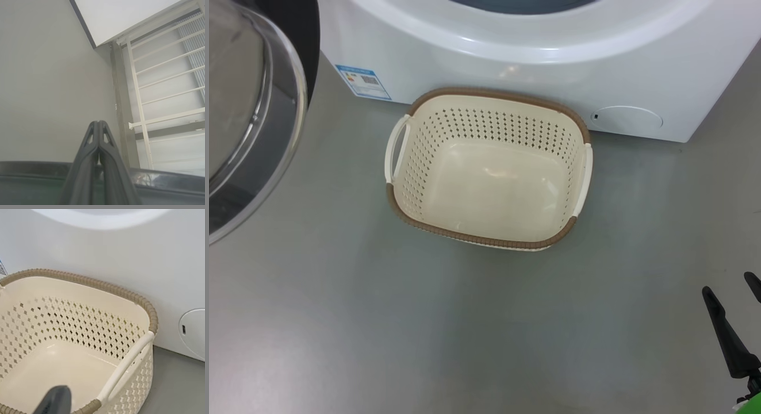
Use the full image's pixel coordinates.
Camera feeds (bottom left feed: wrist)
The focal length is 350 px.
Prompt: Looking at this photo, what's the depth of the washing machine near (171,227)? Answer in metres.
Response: Approx. 0.365 m

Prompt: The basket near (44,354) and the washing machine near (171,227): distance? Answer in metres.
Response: Approx. 0.328 m

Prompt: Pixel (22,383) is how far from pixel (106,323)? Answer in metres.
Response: Approx. 0.172 m

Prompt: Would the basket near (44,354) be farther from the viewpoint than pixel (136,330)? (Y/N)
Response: Y

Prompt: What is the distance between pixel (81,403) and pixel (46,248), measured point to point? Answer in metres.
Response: Approx. 0.229 m

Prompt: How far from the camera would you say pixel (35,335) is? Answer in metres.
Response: Approx. 0.595 m

